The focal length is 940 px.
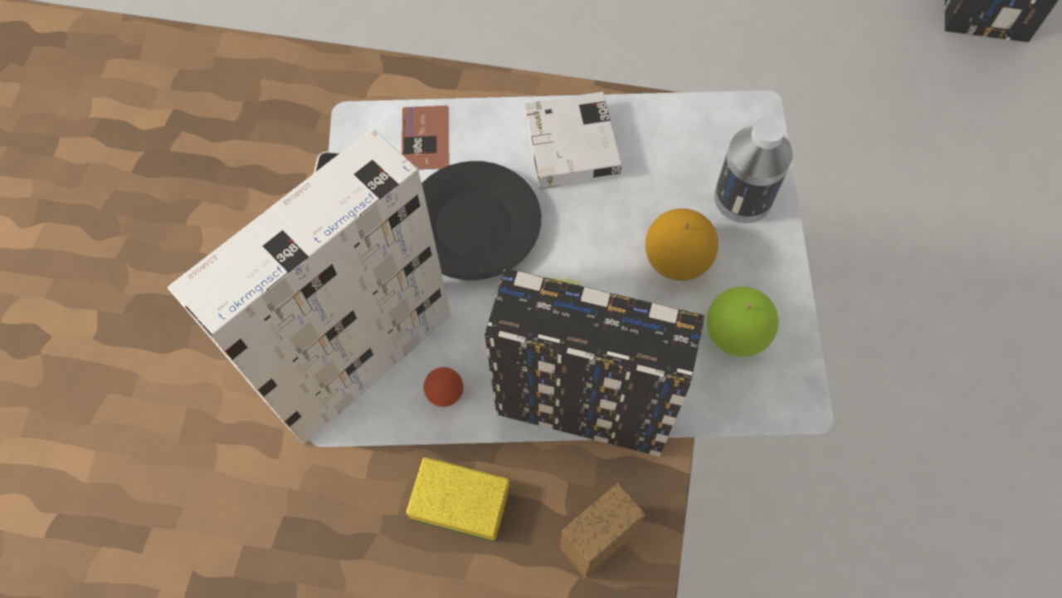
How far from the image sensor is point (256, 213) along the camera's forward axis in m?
1.038

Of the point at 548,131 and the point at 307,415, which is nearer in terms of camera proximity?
the point at 307,415

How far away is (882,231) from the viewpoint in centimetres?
207.6

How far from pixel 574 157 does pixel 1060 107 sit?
170.1 centimetres

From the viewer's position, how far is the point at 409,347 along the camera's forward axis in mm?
957

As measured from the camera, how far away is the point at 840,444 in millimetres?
1878

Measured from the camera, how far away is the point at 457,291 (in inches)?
39.19

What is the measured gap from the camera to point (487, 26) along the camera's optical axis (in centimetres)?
232.4

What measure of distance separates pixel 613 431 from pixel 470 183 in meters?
0.329

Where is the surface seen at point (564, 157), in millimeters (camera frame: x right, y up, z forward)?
(37, 155, 1031)

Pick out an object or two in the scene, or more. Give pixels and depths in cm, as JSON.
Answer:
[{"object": "bottle", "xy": [753, 171], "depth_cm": 94.0}, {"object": "sponge", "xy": [459, 499], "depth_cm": 87.5}]

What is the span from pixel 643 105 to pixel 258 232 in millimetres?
541

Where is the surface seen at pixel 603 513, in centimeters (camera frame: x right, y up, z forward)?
(6.2, -18.4, 80.8)

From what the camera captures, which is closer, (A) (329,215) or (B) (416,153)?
(A) (329,215)

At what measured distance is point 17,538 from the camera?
894 millimetres

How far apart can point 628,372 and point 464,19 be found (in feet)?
5.845

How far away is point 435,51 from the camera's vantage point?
2.295 m

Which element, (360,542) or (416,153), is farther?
(416,153)
